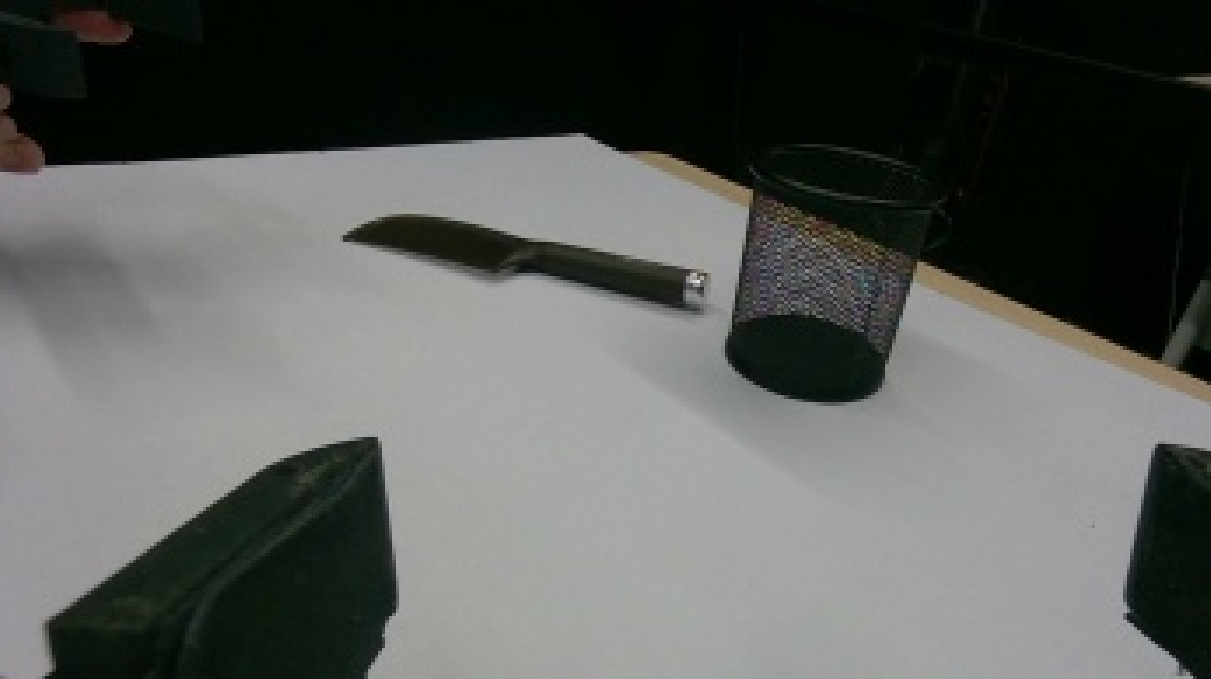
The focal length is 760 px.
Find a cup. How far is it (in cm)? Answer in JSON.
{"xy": [841, 201], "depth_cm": 31.2}
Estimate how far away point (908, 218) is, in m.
0.320
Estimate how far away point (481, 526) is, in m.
0.261
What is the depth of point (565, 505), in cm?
27.6
